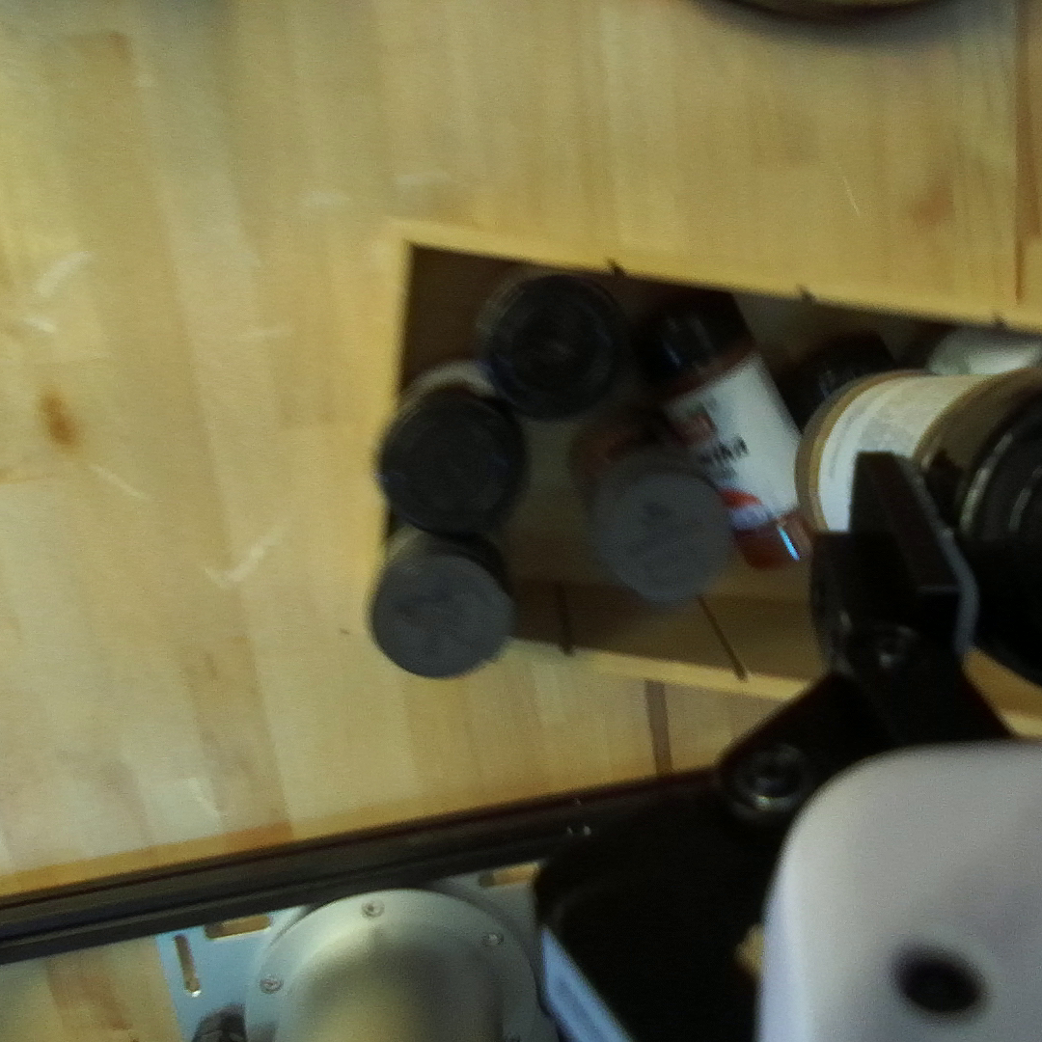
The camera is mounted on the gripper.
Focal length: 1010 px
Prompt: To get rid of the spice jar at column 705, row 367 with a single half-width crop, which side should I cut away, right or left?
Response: right

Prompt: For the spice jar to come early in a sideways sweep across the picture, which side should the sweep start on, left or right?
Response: right

